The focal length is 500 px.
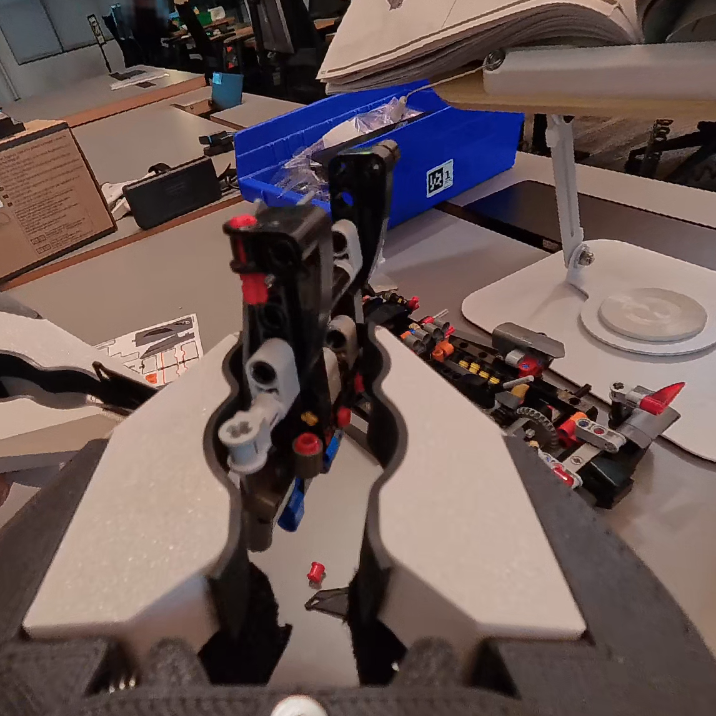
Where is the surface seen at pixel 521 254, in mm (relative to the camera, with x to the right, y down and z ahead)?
(145, -93, 488)

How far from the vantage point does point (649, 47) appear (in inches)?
9.95

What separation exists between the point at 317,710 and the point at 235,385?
0.066 metres

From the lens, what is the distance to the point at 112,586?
2.43 inches

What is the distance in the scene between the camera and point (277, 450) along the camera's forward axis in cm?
12.2

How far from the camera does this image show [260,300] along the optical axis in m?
0.101

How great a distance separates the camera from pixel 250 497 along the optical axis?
0.116 metres

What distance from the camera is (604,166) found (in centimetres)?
238.2

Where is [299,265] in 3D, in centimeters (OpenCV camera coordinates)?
(-1.2, -1.8, 9.8)

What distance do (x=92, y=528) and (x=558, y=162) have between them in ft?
1.188

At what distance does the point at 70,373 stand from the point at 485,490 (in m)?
0.164

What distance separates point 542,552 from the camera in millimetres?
74

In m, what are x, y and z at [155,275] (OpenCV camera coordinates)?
(-0.241, -0.094, 0.571)

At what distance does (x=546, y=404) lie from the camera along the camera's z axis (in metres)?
0.302

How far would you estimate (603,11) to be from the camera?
0.812 ft

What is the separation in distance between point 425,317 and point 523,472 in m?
0.337
